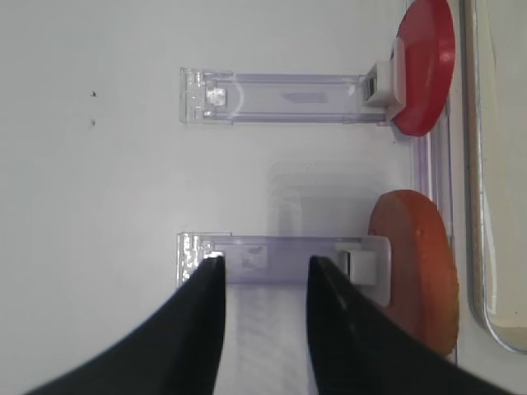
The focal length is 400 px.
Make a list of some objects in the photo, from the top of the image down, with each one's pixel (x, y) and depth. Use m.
- red disc: [426, 30], 0.228 m
- clear plastic tray: [496, 41], 0.297 m
- clear plastic holder: [378, 95], 0.257 m
- clear plastic holder: [267, 261], 0.278 m
- orange disc: [424, 292], 0.185 m

